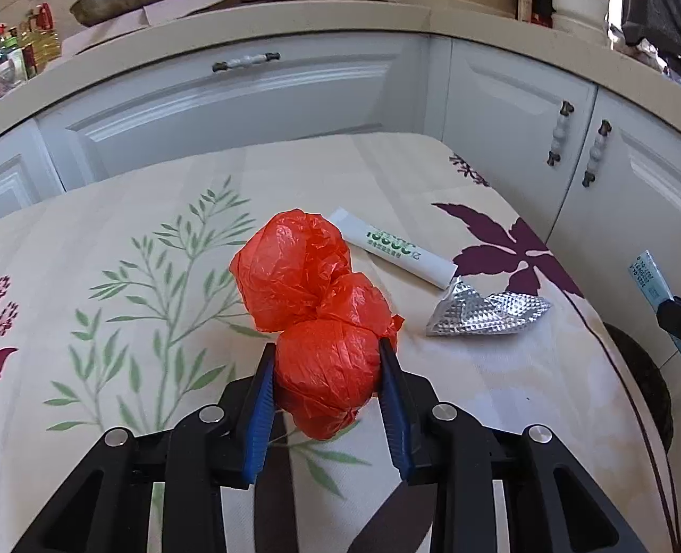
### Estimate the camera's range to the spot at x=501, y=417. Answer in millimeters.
132mm from the camera.

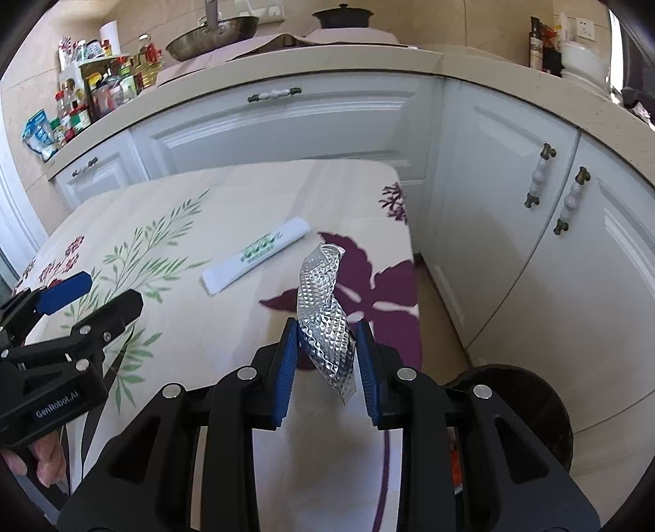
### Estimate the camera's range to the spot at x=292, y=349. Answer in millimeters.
104mm from the camera.

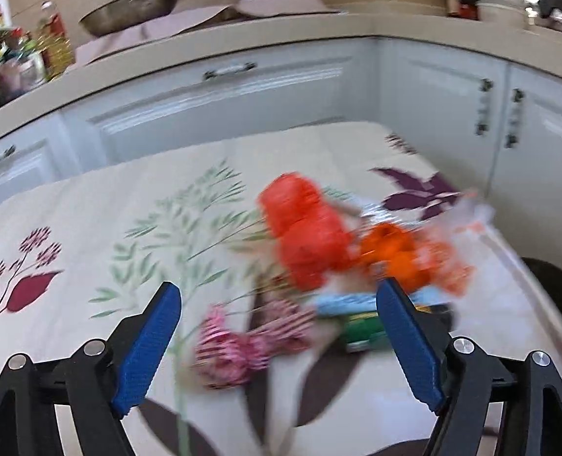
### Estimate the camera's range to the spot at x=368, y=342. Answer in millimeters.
153mm from the camera.

